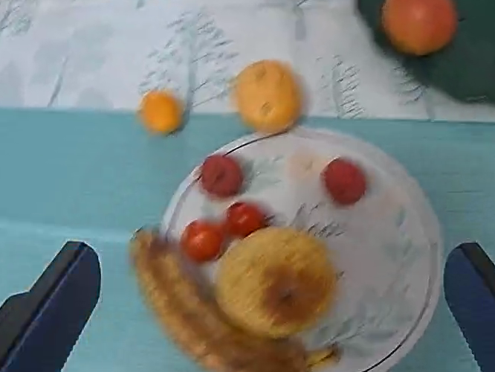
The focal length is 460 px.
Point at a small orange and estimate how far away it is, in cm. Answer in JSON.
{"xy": [160, 111], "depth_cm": 34.3}
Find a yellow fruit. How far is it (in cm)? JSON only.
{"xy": [264, 95], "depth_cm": 32.9}
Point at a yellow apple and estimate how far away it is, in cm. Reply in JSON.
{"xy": [275, 280], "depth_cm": 24.3}
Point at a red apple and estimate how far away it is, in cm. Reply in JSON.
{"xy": [418, 21], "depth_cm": 37.2}
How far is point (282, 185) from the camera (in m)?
0.336
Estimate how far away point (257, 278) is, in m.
0.242
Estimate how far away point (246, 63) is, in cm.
40.3
